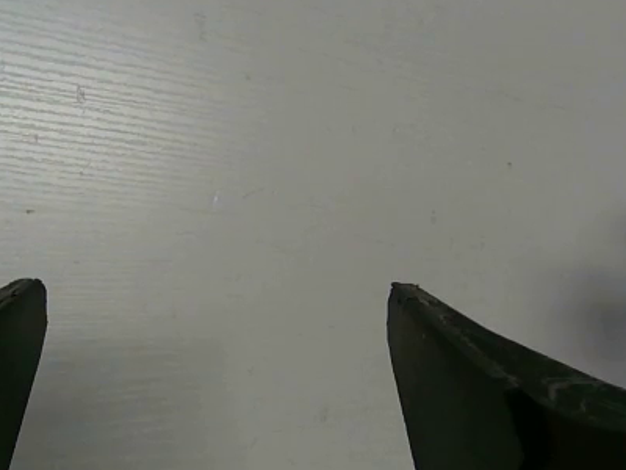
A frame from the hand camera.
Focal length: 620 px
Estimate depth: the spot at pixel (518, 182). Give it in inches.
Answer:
Estimated at 15.3 inches.
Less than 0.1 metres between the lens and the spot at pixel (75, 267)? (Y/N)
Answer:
N
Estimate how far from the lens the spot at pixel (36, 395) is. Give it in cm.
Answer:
The spot at pixel (36, 395) sits about 23.3 centimetres away.
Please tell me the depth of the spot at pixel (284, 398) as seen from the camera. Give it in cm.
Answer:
Roughly 29.7 centimetres.
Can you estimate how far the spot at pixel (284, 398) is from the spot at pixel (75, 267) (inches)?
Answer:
About 4.7 inches apart.
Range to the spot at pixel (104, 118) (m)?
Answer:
About 0.246 metres.
